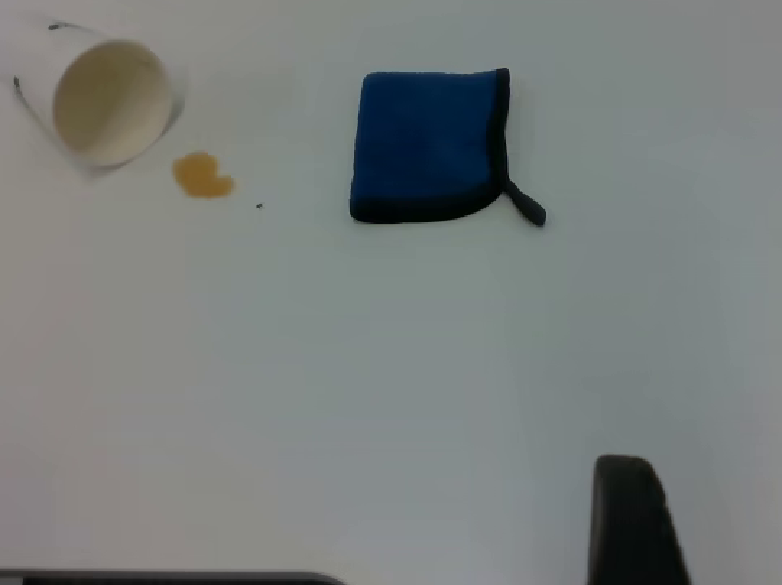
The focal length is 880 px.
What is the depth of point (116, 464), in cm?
51.0
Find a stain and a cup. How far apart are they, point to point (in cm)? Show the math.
Stain: pixel (197, 176), depth ~ 61.9 cm
Cup: pixel (94, 88), depth ~ 61.8 cm
Offset in the image plane ~ 9.3 cm
Depth offset = 61.9 - 61.8 = 0.1 cm
Total distance = sqrt(offset in the image plane**2 + depth offset**2) = sqrt(9.3**2 + 0.1**2) = 9.3 cm
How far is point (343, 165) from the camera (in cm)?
61.5
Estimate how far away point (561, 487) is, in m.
0.484
